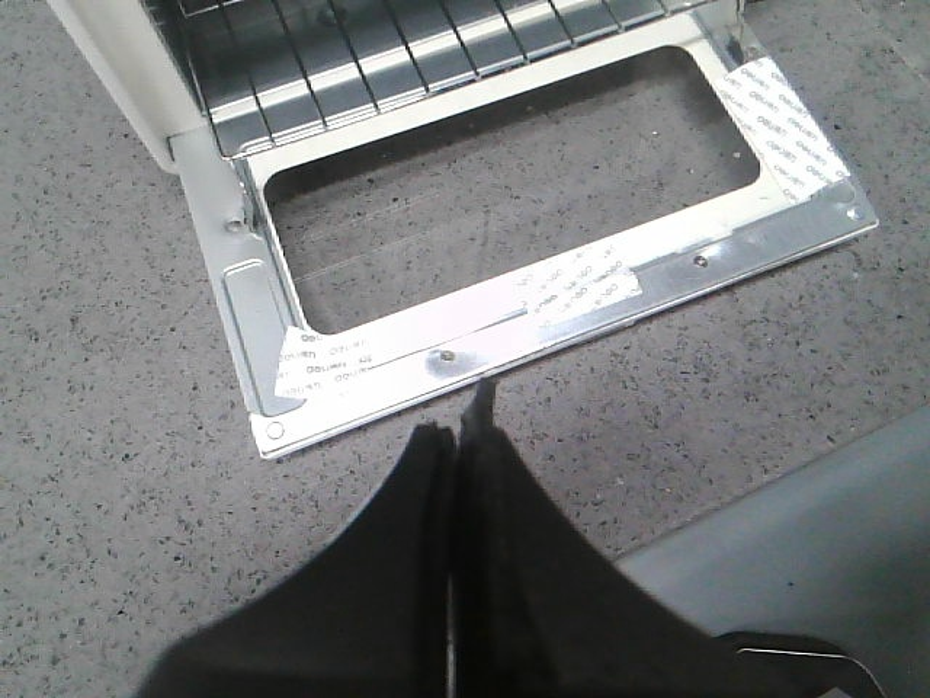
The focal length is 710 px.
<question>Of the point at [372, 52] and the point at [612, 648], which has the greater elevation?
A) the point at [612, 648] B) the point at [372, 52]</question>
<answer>A)</answer>
